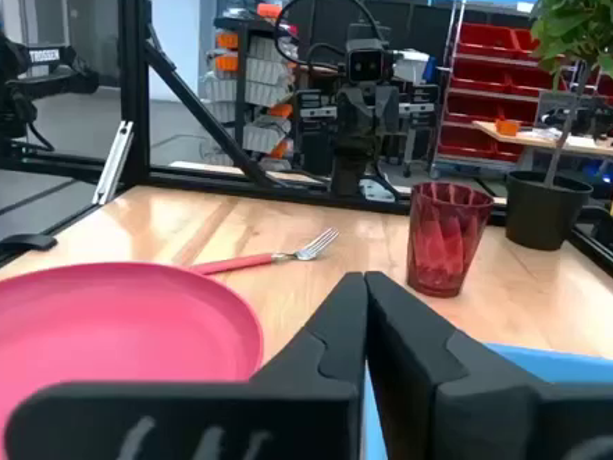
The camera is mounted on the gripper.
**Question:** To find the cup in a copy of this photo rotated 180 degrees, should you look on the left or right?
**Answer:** left

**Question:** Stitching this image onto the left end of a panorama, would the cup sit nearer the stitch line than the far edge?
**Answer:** yes

